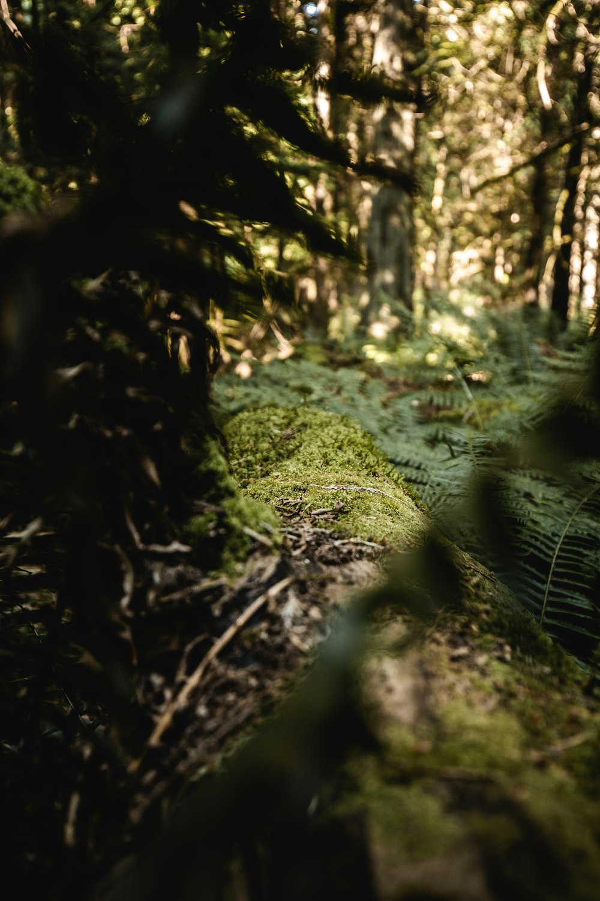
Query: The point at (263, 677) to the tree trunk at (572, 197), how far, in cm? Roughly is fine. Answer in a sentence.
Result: The real-world distance between the point at (263, 677) and the tree trunk at (572, 197) is approximately 559cm.
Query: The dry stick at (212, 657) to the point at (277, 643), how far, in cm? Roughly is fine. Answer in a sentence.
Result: The real-world distance between the dry stick at (212, 657) and the point at (277, 643) is approximately 8cm.
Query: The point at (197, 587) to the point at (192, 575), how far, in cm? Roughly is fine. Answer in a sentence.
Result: The real-world distance between the point at (197, 587) and the point at (192, 575) is approximately 2cm.
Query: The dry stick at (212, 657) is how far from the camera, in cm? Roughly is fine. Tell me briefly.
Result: The dry stick at (212, 657) is at a depth of 72cm.
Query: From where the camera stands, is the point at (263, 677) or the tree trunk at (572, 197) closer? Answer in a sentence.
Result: The point at (263, 677) and the tree trunk at (572, 197) differ in depth, and the closer of them is the point at (263, 677).
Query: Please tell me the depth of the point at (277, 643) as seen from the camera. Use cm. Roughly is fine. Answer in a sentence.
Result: Relative to the camera, the point at (277, 643) sits at a depth of 73cm.
